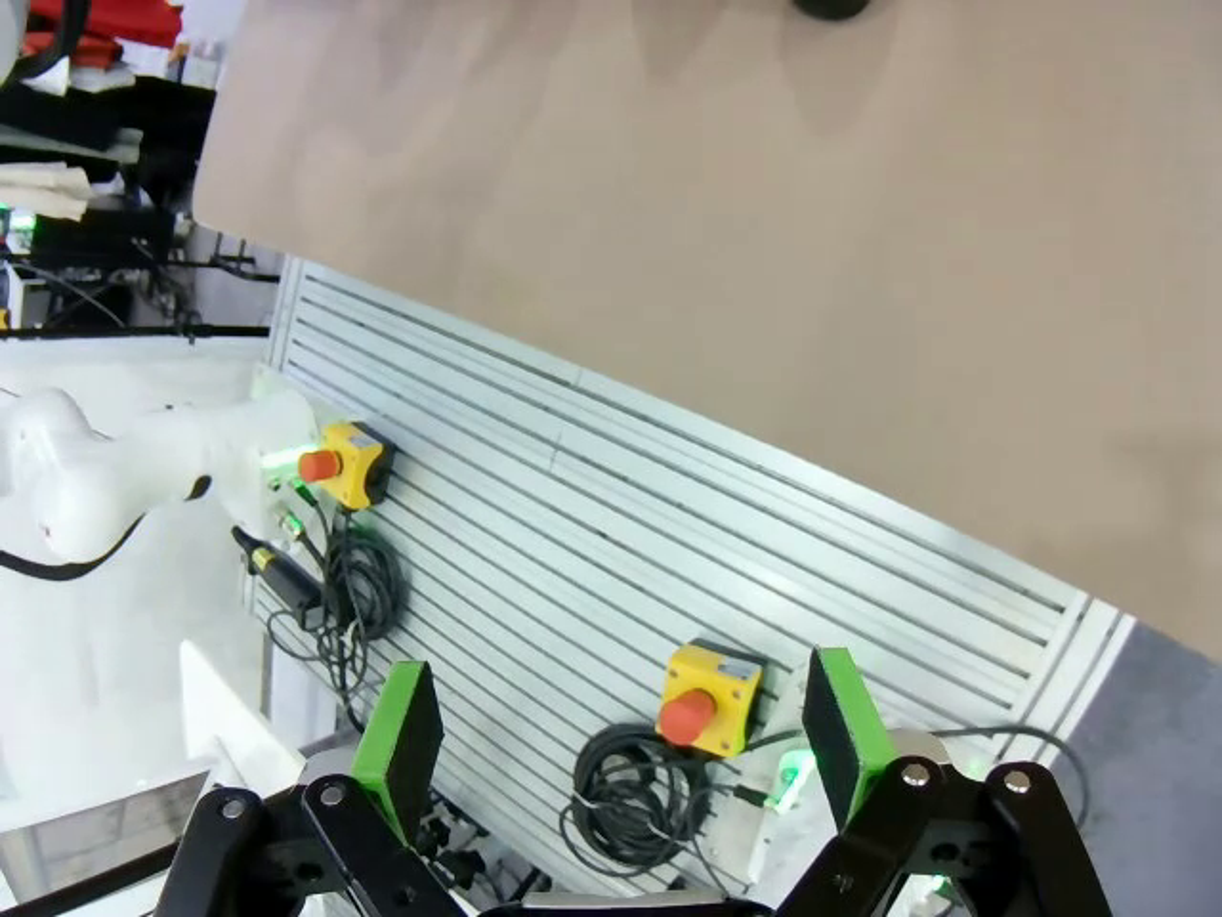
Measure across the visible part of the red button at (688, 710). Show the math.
Physical size ≈ 4.9 cm
Edge pixels: (666, 739), (704, 691)
Apparent size = √((704 - 666)² + (739 - 691)²) = 61 px
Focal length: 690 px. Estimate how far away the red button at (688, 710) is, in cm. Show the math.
Distance from the camera = focal length · physical size / apparent size = 690 · 4.9 / 61 = 55.4 cm
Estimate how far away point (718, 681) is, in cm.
54.6
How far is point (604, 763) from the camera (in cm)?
66.5
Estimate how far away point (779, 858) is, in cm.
53.3
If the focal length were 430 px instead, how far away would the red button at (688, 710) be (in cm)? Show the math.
Distance from the camera = focal length · physical size / apparent size = 430 · 4.9 / 61 = 34.5 cm
